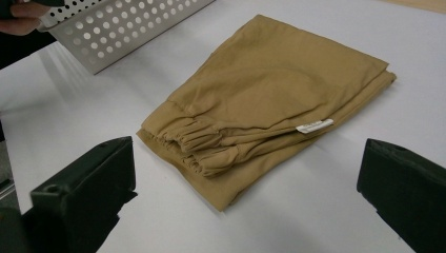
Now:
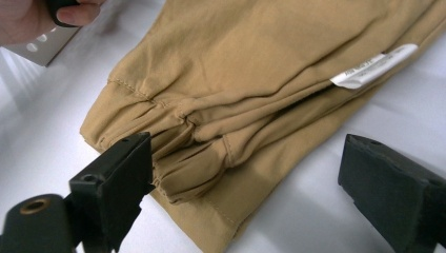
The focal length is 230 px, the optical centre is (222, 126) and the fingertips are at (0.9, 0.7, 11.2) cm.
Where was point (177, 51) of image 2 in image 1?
[213, 93]
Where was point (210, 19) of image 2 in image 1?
[237, 81]
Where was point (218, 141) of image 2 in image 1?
[233, 147]
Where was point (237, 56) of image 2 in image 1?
[248, 104]
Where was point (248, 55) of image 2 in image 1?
[255, 105]
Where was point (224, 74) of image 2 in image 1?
[239, 112]
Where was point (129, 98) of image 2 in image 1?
[182, 113]
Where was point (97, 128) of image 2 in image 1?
[160, 126]
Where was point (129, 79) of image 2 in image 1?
[183, 102]
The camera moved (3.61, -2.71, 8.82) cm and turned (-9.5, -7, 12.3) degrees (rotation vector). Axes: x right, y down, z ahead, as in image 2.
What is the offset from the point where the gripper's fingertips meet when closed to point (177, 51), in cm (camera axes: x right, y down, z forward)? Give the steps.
Match in image 1: (213, 93)
Lens distortion: small
With the camera's turn undone = (213, 93) rotated by (9.5, 7, -12.3) degrees = (230, 53)
Parallax in x = 230 - 177 = 53 px
Pixels from centre = 230 - 222 = 8 px
Depth = (focal length * move right - pixels from centre * move ahead) / parallax = (230 * 3.61 - 8 * 8.82) / 53 = (830.3 - 70.56) / 53 = 759.74 / 53 = 14.3 cm
Right of the camera = (x - centre x) * depth / focal length = (177 - 222) * 14.3 / 230 = -2.8 cm
Down from the camera = (y - centre y) * depth / focal length = (51 - 126) * 14.3 / 230 = -4.7 cm
From the fingertips = (right, down, depth) - fingertips = (-2.8, -4.7, 14.3) - (0.9, 0.7, 11.2) = (-3.7, -5.4, 3.1) cm
Would the fingertips close on that exact spot? no
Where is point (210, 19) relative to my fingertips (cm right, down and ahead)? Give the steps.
Match in image 1: (237, 81)
Lens distortion: small
With the camera's turn undone = (237, 81) rotated by (9.5, 7, -12.3) degrees = (252, 34)
Parallax in x = 252 - 210 = 42 px
Pixels from centre = 252 - 222 = 30 px
Depth = (focal length * move right - pixels from centre * move ahead) / parallax = (230 * 3.61 - 30 * 8.82) / 42 = (830.3 - 264.6) / 42 = 565.7 / 42 = 13.5 cm
Right of the camera = (x - centre x) * depth / focal length = (210 - 222) * 13.5 / 230 = -0.7 cm
Down from the camera = (y - centre y) * depth / focal length = (19 - 126) * 13.5 / 230 = -6.3 cm
From the fingertips = (right, down, depth) - fingertips = (-0.7, -6.3, 13.5) - (0.9, 0.7, 11.2) = (-1.6, -7.0, 2.3) cm
Would the fingertips close on that exact spot? no
